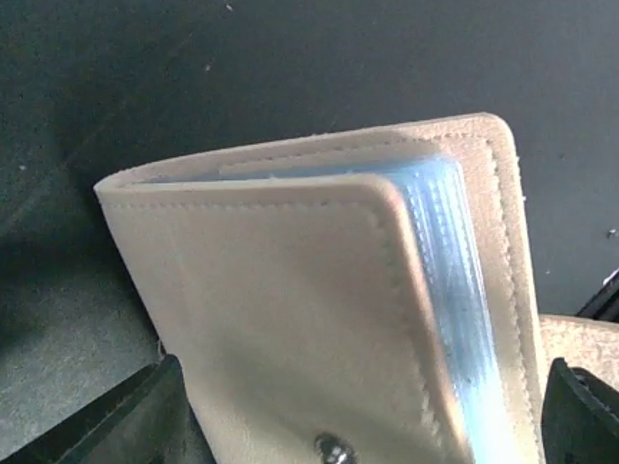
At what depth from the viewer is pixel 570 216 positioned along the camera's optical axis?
0.294 m

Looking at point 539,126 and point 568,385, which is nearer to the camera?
point 568,385

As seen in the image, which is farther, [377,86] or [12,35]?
[377,86]

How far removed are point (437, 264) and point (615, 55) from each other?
0.321m

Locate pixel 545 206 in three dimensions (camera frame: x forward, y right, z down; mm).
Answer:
(269, 117, -12)

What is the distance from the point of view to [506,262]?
0.316 feet

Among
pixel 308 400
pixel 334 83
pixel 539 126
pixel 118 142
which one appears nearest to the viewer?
pixel 308 400

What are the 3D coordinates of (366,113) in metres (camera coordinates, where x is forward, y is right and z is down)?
(0.173, 0.018, -0.037)

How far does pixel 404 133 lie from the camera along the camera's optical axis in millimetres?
90

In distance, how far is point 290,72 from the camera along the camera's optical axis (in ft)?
0.494

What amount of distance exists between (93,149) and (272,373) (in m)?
0.058

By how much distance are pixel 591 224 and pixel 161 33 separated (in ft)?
0.912

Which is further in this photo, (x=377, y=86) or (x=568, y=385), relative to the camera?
(x=377, y=86)

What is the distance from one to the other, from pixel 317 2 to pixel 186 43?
45 millimetres

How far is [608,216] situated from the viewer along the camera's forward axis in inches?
13.26

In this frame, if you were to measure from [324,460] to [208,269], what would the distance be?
42 mm

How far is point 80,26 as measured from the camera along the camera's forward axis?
113mm

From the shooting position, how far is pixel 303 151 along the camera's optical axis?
0.101m

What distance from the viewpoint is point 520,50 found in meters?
0.239

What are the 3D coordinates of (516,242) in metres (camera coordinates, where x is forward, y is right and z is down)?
(0.097, 0.037, 0.002)

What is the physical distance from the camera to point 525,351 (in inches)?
3.97

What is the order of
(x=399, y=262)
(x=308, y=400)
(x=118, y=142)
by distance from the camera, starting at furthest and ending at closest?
(x=118, y=142), (x=308, y=400), (x=399, y=262)

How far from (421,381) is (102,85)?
0.086 m
